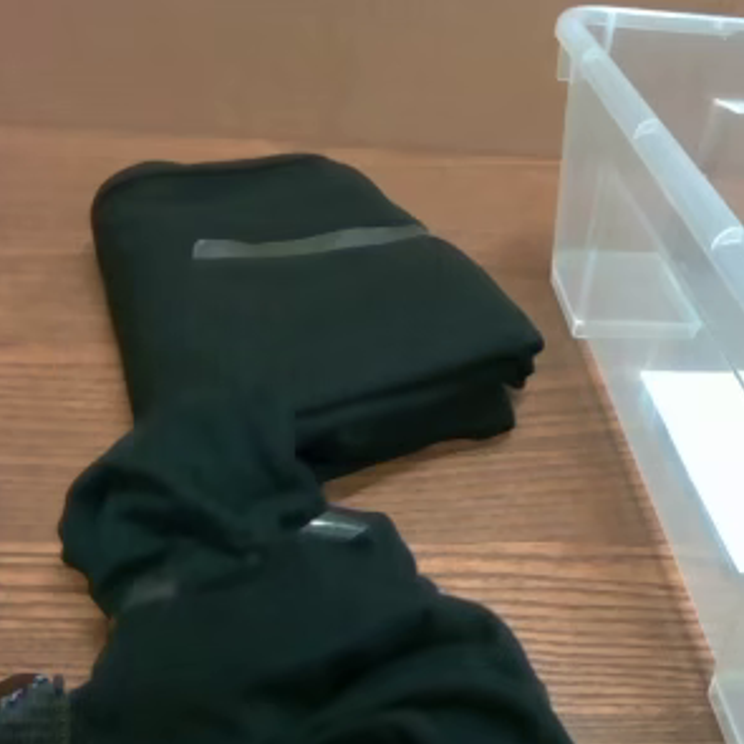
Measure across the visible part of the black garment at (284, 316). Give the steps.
Actual size ≈ 16.9 cm
Edges: (118, 328), (510, 302)
Size in the image = √((510 − 118)² + (328 − 302)²) = 393 px
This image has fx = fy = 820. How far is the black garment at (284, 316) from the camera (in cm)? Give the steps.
Distance from the camera = focal length × actual size / size in the image = 820 × 16.9 / 393 = 35.3 cm
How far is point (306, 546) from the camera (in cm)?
26.0
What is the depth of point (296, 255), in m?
0.373
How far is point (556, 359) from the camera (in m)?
0.409
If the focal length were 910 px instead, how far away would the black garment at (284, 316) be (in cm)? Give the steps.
Distance from the camera = focal length × actual size / size in the image = 910 × 16.9 / 393 = 39.1 cm
